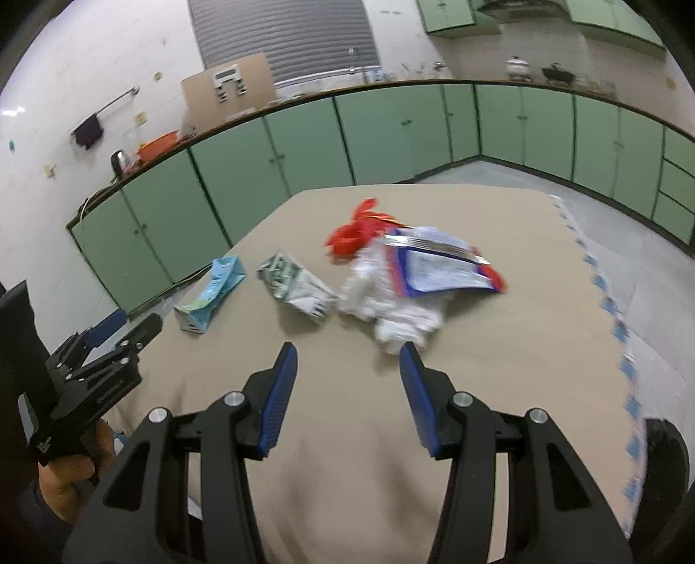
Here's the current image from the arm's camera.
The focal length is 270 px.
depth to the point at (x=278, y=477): 150 millimeters
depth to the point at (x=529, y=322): 201 millimeters
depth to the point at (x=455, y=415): 72 millimeters
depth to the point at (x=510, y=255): 273 millimeters
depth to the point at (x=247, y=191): 1367 millimeters
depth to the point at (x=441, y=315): 217 millimeters
